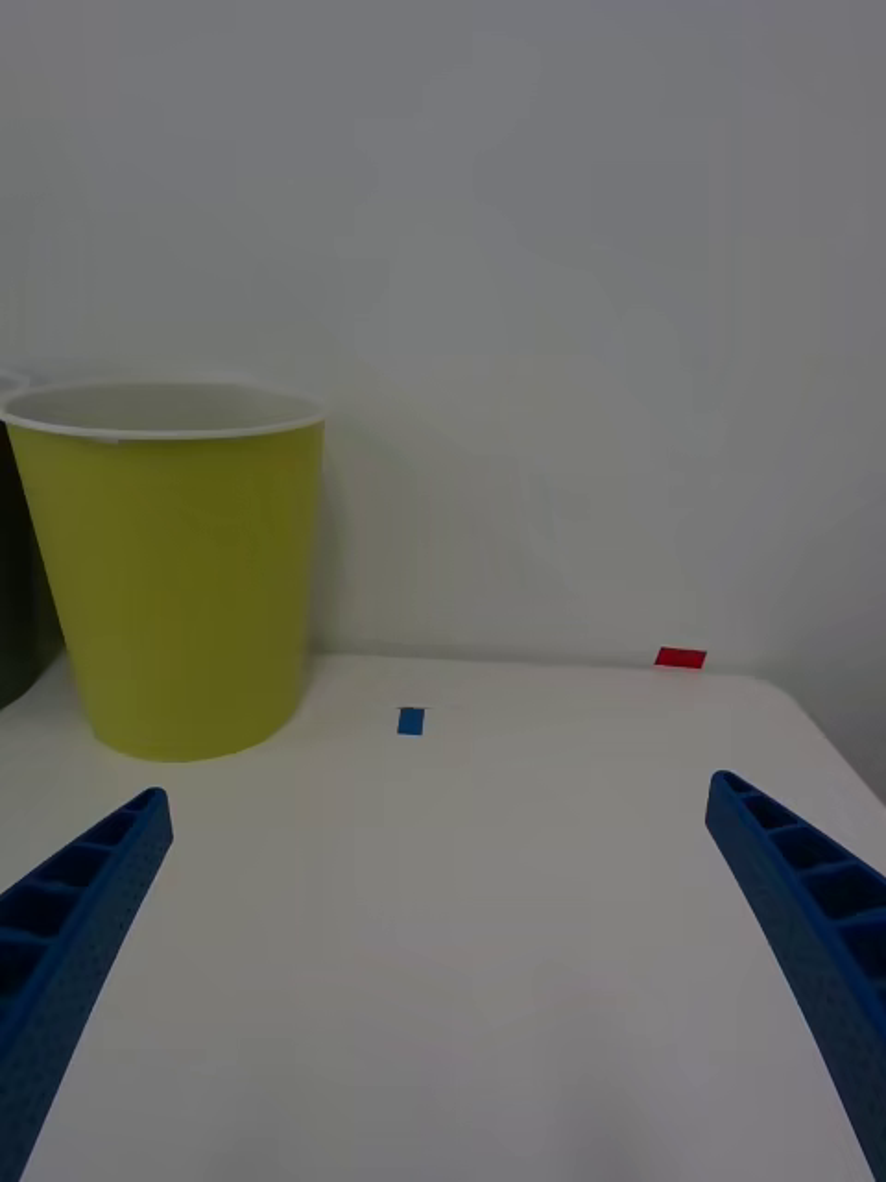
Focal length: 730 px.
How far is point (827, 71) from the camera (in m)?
0.468
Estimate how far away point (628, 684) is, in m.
0.635
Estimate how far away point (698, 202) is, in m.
0.500
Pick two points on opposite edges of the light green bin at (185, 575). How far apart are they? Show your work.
Physical size ≈ 27.8 cm
Opposite edges: (161, 383), (167, 762)
Size in the image = √((167 - 161)² + (762 - 383)²) = 379 px
